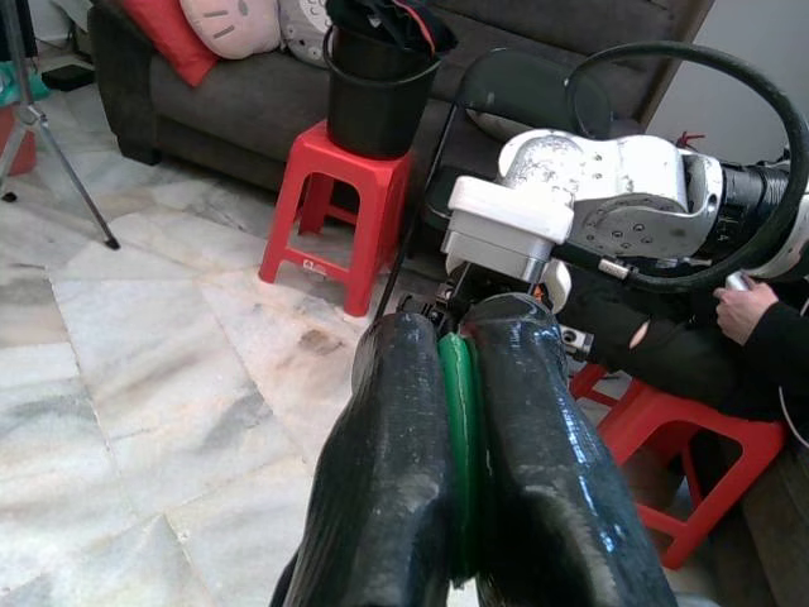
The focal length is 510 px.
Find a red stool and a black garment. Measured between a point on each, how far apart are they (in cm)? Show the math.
Red stool: pixel (647, 414), depth ≈ 95.4 cm
Black garment: pixel (687, 359), depth ≈ 85.6 cm
Gap in the image plane ≈ 11.5 cm
Depth gap = 95.4 − 85.6 = 9.8 cm
Distance = √(gap in the image plane² + depth gap²) = √(11.5² + 9.8²) = 15.1 cm
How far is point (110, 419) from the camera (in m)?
1.023
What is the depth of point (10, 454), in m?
0.925
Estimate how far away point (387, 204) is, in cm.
133.7
